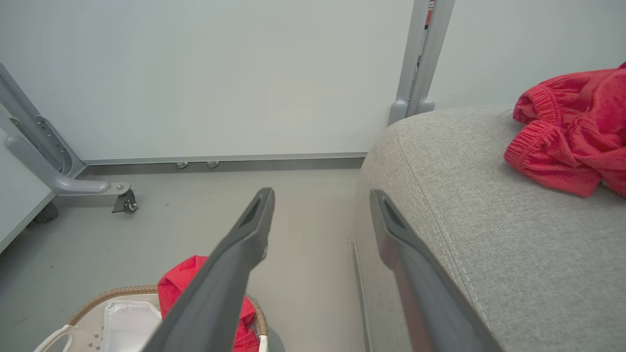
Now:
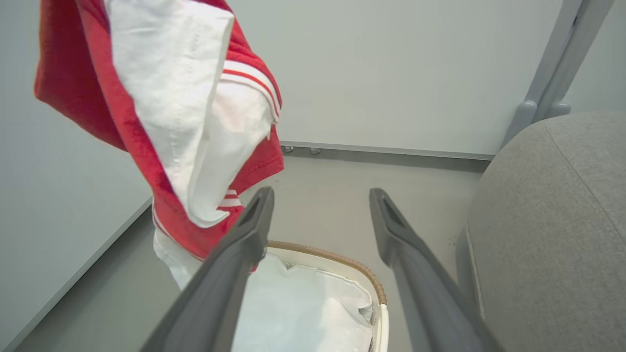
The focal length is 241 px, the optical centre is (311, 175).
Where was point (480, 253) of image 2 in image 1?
[359, 256]
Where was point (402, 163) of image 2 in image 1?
[302, 166]
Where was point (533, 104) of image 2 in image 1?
[403, 103]
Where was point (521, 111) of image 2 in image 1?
[394, 110]
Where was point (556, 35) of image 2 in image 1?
[412, 38]
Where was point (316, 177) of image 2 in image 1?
[214, 193]
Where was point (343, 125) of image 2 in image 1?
[233, 135]
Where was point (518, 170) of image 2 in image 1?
[375, 174]
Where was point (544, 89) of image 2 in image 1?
[410, 89]
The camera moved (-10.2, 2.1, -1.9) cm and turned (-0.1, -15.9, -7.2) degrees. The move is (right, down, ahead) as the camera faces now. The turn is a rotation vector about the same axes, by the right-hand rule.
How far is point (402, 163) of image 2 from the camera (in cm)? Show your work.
In image 1: (302, 166)
Lens distortion: small
Corrected for the turn = (302, 166) rotated by (0.1, 15.9, 7.2) degrees = (371, 169)
Disparity in x = 371 − 402 = -31 px
Pixels from centre = 371 − 311 = 60 px
Depth = (focal length × move right − pixels from centre × move ahead) / disparity = (241 × (-10.2) − 60 × (-1.9)) / (-31) = (-2458.2 − (-114)) / (-31) = -2344.2 / (-31) = 75.6 cm
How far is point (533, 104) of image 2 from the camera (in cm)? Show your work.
In image 1: (403, 103)
Lens distortion: too large to triangulate
Depth by eye ≈ 51.9 cm
